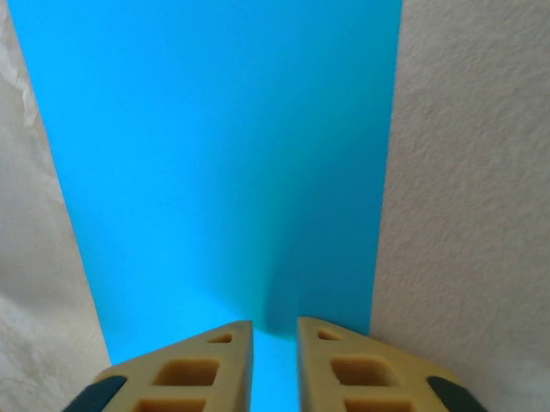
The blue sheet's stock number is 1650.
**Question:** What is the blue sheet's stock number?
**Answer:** The blue sheet's stock number is 1650.

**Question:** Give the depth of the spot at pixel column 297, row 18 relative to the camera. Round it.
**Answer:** 6 cm.

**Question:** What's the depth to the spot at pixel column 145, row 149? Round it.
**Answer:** 10 cm.

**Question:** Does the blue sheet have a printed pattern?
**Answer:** No, it looks plain, with only some soft shading on it.

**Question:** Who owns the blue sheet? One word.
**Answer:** Unknown

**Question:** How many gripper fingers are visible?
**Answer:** Two gripper fingers are visible.

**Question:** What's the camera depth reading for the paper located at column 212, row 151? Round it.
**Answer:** 9 cm.

